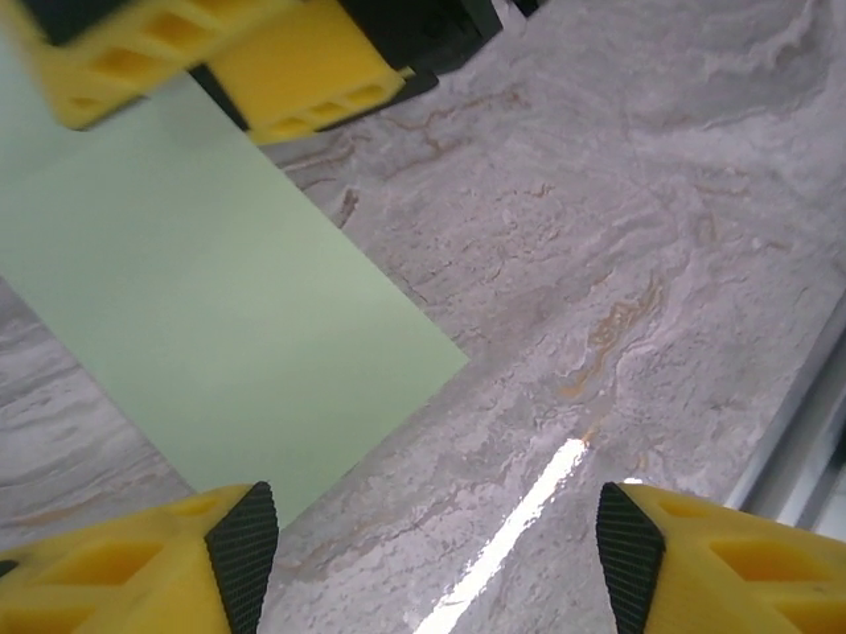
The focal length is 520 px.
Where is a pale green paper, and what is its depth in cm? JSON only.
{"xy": [262, 353], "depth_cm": 18.3}
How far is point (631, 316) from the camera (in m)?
0.23
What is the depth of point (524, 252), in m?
0.22
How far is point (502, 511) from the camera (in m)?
0.19
